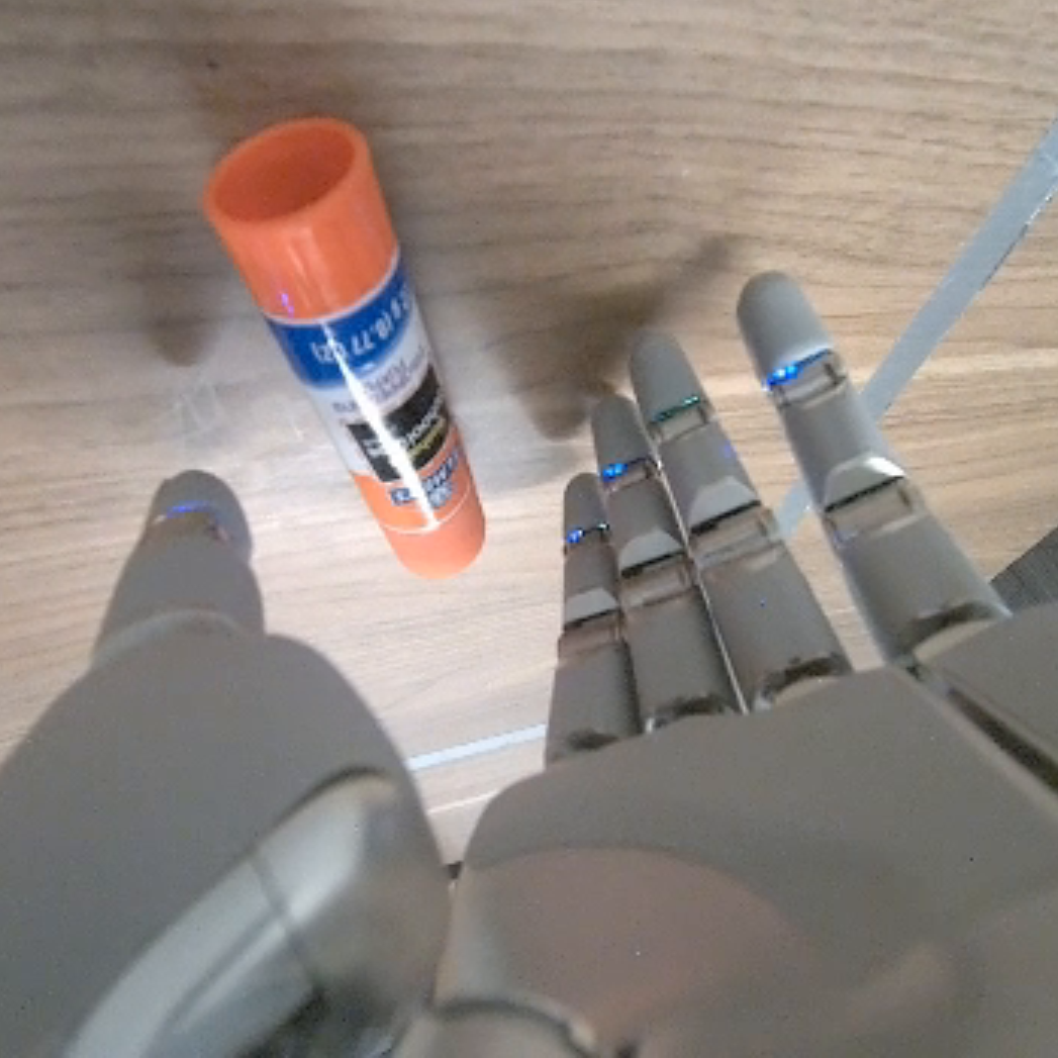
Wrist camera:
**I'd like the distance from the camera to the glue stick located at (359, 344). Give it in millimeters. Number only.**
119

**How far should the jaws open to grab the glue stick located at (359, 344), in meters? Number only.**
0.026

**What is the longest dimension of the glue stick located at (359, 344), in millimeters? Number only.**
95

